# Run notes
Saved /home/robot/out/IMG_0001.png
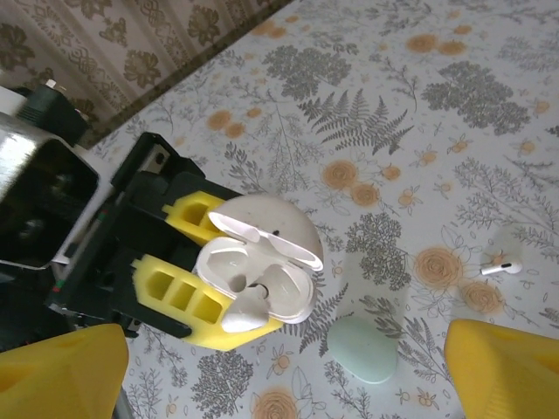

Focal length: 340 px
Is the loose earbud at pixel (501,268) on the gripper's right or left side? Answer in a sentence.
In this image, the loose earbud at pixel (501,268) sits on the gripper's right.
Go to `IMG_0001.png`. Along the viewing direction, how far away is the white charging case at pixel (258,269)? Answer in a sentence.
The distance between the lens and the white charging case at pixel (258,269) is 13.1 centimetres.
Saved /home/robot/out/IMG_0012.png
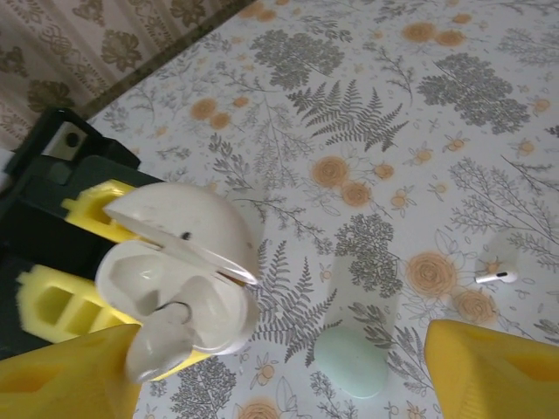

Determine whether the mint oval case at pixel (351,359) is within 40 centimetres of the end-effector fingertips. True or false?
true
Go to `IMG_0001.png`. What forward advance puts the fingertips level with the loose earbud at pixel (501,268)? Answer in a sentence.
Depth-wise, along the approach, the loose earbud at pixel (501,268) lies in front of the fingers by 16.8 centimetres.
